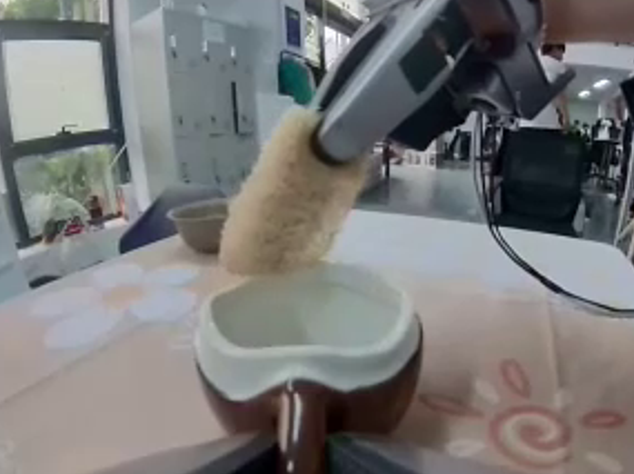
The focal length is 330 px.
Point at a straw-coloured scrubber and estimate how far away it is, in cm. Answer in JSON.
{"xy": [288, 201], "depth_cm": 16.4}
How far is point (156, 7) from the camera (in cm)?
206.8
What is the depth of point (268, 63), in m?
2.811
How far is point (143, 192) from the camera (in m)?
2.462
